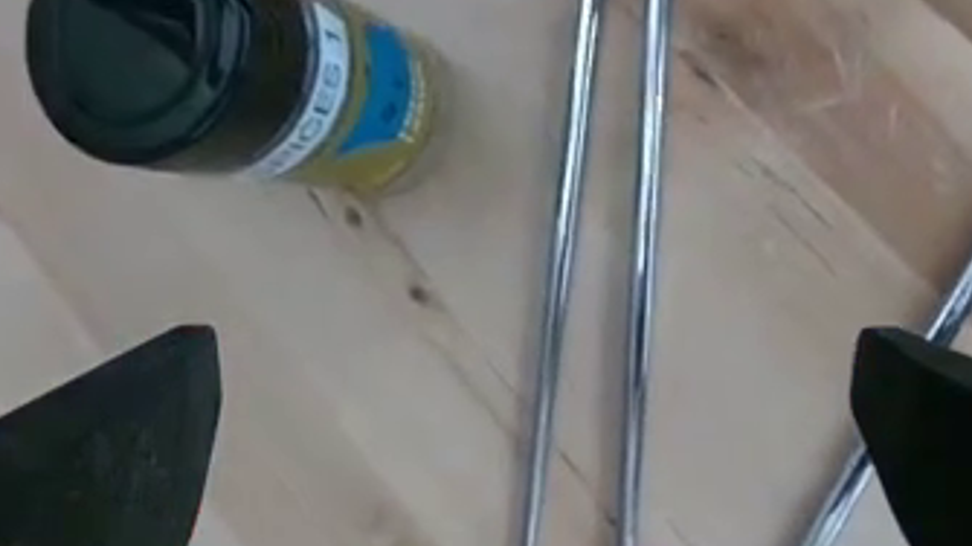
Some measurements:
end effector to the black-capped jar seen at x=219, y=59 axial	5.2 cm
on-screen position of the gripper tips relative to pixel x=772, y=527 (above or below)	above
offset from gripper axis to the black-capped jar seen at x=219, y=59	left 4.8 cm, up 2.5 cm
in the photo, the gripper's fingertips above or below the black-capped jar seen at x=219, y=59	below
